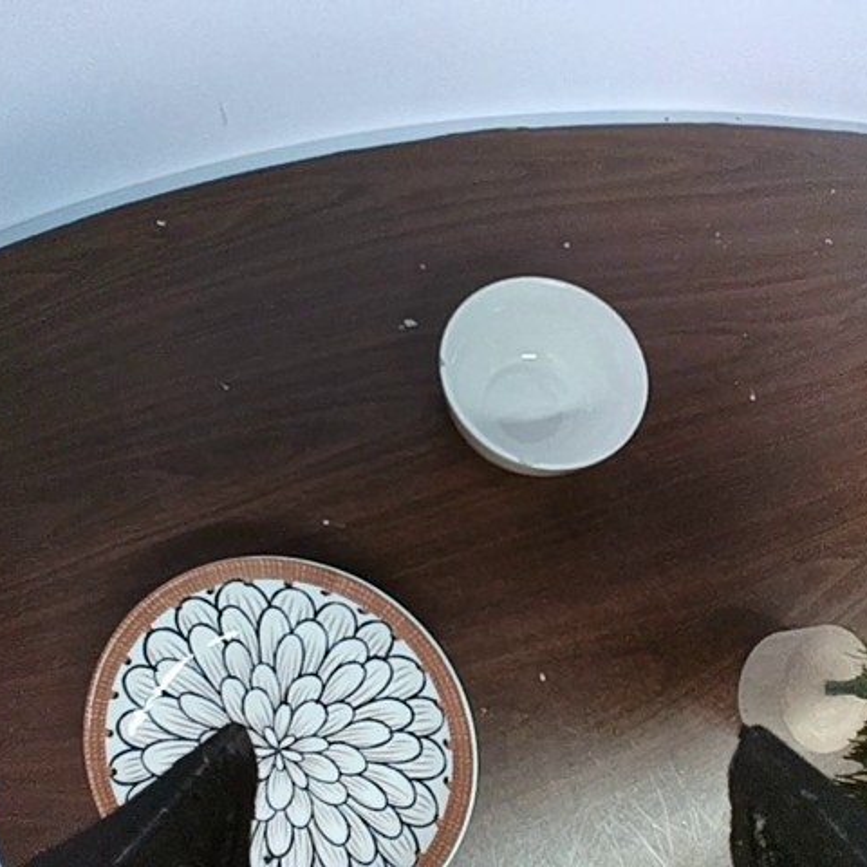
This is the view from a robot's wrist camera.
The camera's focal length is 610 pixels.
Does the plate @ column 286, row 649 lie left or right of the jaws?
left

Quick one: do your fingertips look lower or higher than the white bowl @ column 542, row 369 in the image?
lower

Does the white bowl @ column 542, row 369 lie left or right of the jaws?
right

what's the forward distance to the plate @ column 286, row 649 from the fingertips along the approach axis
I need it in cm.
16.9

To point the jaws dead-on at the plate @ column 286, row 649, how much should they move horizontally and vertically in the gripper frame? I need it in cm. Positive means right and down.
-11.2, 13.5

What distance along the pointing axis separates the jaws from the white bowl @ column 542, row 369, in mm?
301

